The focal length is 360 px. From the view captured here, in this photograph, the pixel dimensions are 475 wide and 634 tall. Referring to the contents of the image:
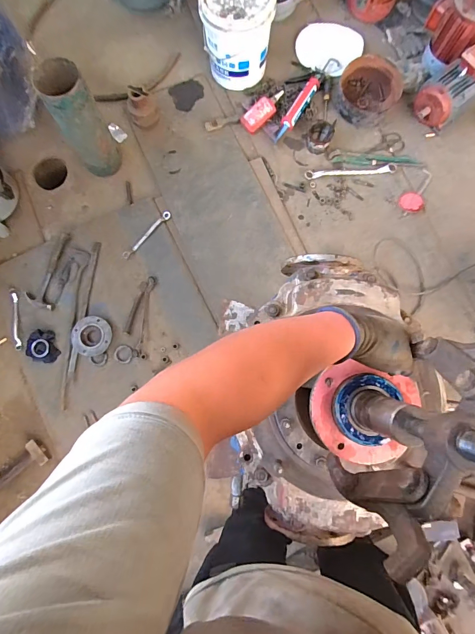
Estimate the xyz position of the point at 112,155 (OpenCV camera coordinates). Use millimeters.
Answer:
(-514, -660, 1475)

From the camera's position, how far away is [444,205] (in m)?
1.446

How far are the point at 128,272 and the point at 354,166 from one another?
103.3 cm

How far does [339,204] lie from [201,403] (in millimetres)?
1386

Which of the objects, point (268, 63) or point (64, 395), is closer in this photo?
point (64, 395)

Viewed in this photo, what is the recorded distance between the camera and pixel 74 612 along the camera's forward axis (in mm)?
143

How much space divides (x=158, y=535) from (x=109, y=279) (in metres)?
1.365

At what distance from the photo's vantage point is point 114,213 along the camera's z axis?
4.932 ft

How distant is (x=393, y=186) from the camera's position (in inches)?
57.83

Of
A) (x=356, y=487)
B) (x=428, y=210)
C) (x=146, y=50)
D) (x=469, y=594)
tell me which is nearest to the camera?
(x=356, y=487)

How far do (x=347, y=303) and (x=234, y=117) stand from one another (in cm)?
124.2

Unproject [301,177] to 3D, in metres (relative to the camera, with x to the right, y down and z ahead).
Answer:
(0.266, -0.583, 1.505)

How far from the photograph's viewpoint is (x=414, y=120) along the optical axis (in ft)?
5.047

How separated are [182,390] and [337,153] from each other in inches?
59.65

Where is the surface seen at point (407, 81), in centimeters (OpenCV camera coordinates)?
(71.6, -99.3, 151.5)

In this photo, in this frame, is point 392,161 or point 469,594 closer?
point 469,594

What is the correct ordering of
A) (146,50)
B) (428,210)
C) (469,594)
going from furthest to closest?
(146,50) → (428,210) → (469,594)

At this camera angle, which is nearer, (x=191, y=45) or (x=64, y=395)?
(x=64, y=395)

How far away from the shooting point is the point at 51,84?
1.193 m

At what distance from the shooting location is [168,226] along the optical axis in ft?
4.857

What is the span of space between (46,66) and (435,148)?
1489mm

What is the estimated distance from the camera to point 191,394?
283 mm

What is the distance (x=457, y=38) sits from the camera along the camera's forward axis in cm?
136.9
